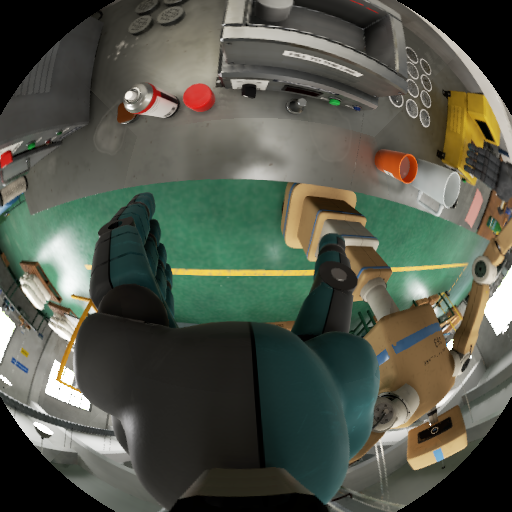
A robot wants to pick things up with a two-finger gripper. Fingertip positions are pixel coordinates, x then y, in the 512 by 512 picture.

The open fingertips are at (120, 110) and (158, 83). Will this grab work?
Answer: Yes

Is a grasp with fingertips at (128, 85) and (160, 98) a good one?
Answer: Yes

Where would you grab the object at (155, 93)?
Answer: [[138, 79], [143, 115]]

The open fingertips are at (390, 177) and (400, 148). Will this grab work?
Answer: Yes

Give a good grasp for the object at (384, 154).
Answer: [[391, 178], [398, 148]]

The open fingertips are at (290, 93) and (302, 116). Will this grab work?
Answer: Yes

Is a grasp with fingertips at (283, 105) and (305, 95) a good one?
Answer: Yes

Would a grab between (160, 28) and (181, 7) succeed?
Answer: Yes

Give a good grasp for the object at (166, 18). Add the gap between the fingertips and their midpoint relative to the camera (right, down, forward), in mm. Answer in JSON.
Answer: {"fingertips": [[157, 25], [187, 9]], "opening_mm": 90, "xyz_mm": [-214, -610, 87]}

